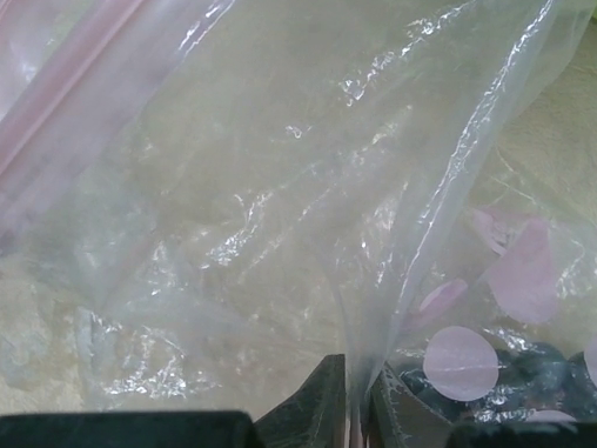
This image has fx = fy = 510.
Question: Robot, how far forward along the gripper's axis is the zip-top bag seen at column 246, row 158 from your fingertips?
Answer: 84 millimetres

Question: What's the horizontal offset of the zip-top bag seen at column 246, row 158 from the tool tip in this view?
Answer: left: 43 millimetres

